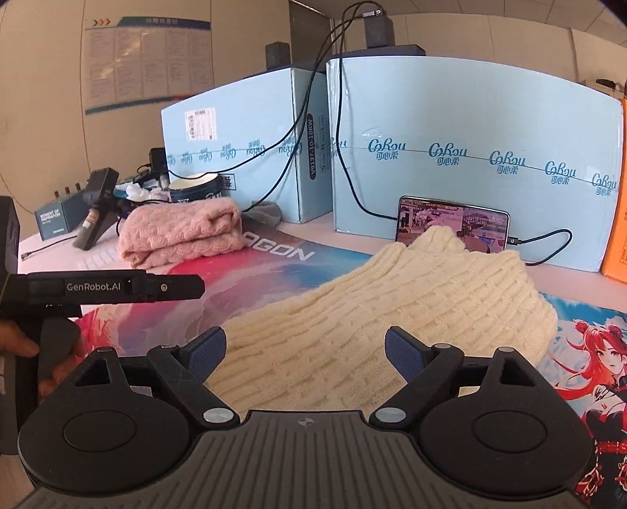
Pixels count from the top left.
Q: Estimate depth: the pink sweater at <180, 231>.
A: 39.0 centimetres.
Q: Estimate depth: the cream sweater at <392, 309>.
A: 19.5 centimetres.
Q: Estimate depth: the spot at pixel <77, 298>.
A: 13.2 centimetres.
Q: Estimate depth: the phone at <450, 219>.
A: 36.8 centimetres.
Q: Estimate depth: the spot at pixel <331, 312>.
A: 20.6 centimetres.
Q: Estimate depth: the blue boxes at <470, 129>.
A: 31.9 centimetres.
